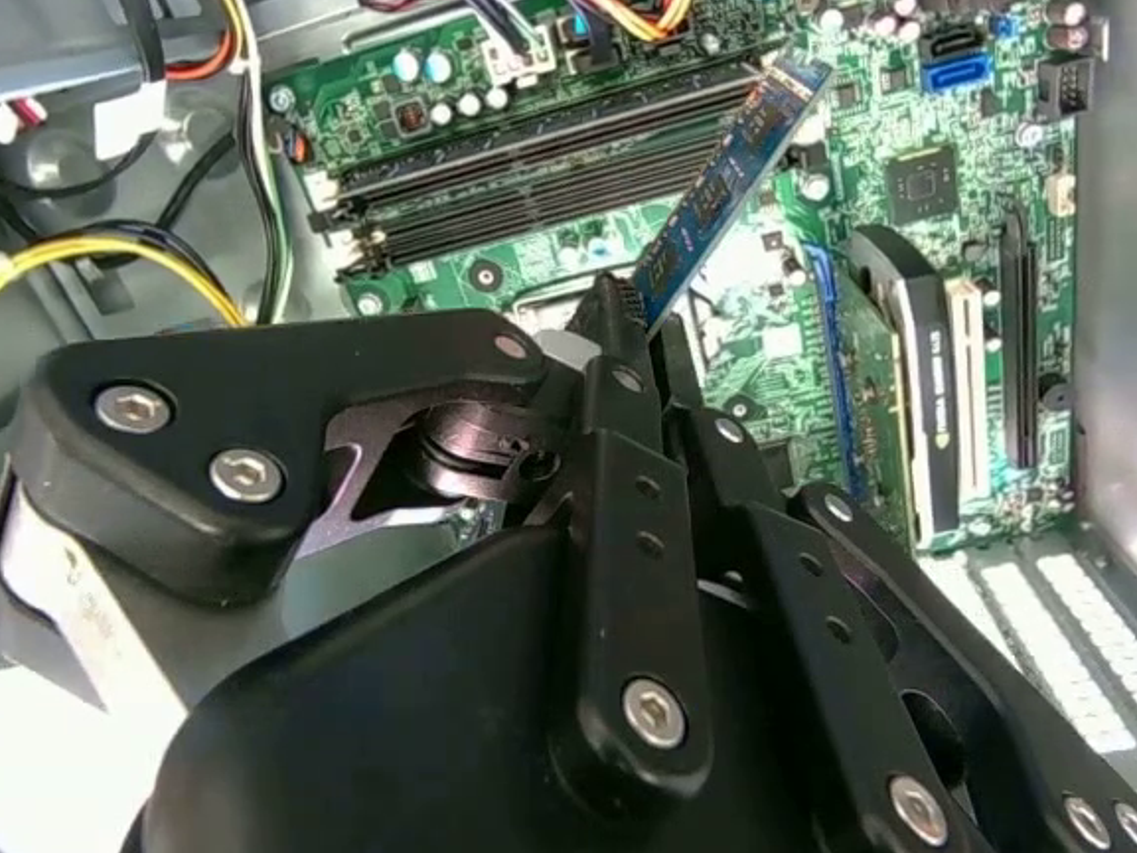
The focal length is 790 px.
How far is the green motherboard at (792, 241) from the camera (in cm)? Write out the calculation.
Real size ~ 24.8 cm
Opposite edges: (318, 221), (1072, 254)
Apparent size = sqrt((1072 - 318)**2 + (254 - 221)**2) = 755 px
Depth = focal length * real size / apparent size = 790 * 24.8 / 755 = 25.9 cm
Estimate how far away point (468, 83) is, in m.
0.236
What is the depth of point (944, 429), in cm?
21.4
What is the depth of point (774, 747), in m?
0.077
